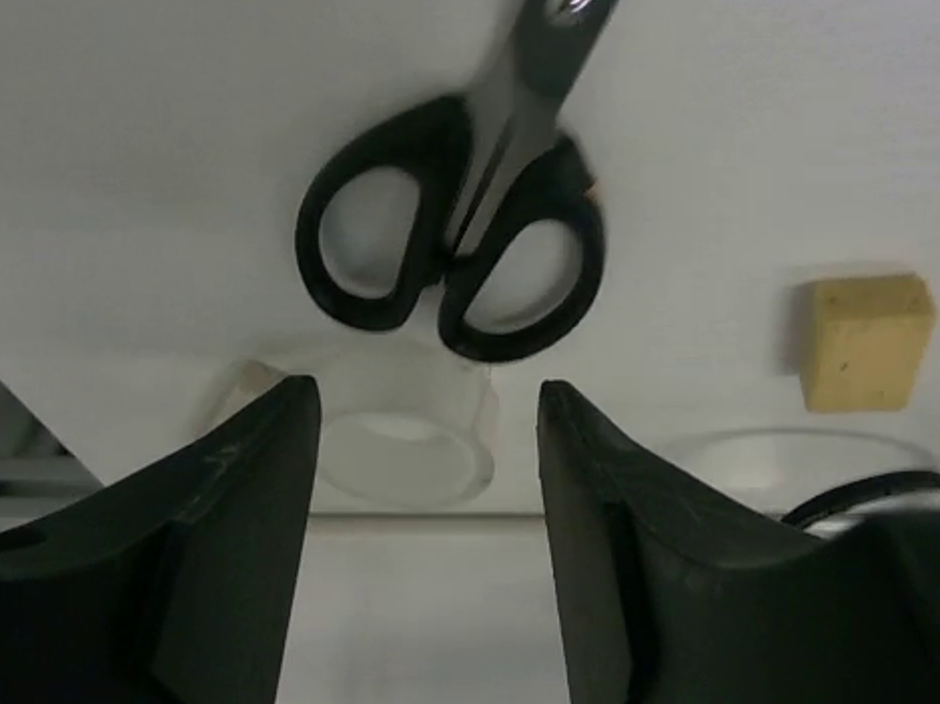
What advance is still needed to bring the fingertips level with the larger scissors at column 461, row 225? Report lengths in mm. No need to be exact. 31 mm.
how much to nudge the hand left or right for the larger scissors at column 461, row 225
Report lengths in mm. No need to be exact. 7 mm to the right.
